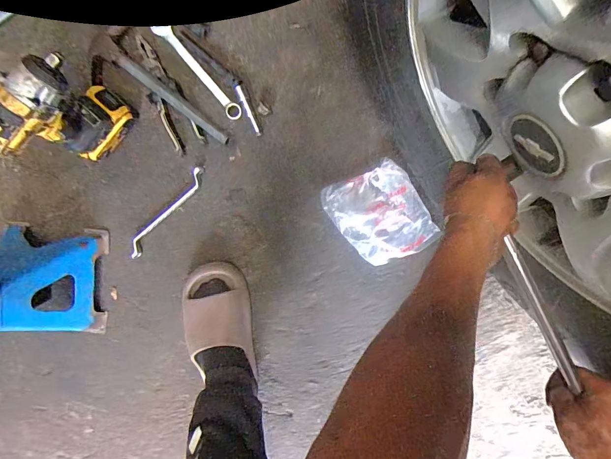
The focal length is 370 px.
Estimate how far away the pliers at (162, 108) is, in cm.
64.9
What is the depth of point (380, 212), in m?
0.67
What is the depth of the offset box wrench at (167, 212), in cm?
68.3
